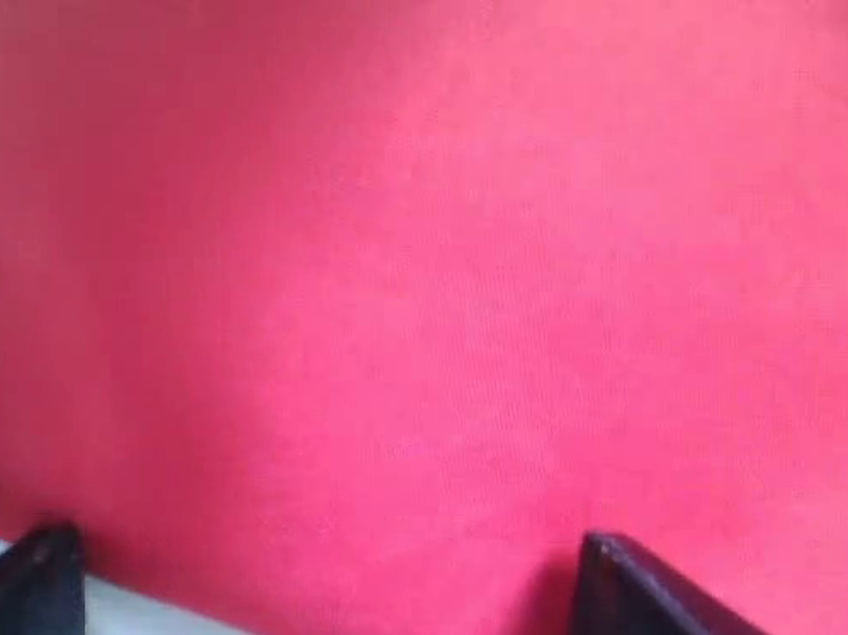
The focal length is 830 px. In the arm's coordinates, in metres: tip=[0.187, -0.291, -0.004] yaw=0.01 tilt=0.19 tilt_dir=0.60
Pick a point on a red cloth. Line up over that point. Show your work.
Red cloth: pixel (339, 301)
Where the gripper would land: (336, 588)
Gap right in the picture: about 0.000 m
Gap up in the picture: about 0.041 m
Picture right, in the arm's axes = (cos(yaw), sin(yaw)) = (cos(0.01), sin(0.01)) = (1.000, 0.010)
Picture up, in the arm's axes = (-sin(yaw), cos(yaw)) = (-0.010, 1.000)
Move = gap right * picture right + gap up * picture up = 0.000 * (1.000, 0.010) + 0.041 * (-0.010, 1.000) = (0.000, 0.041) m
Goal = tip + move = (0.187, -0.291) + (0.000, 0.041) = (0.187, -0.250) m
Distance to move = sqrt(0.000^2 + 0.041^2) = 0.041 m
Already lined up (within 0.02 m)? 0.041 >= 0.02, so no
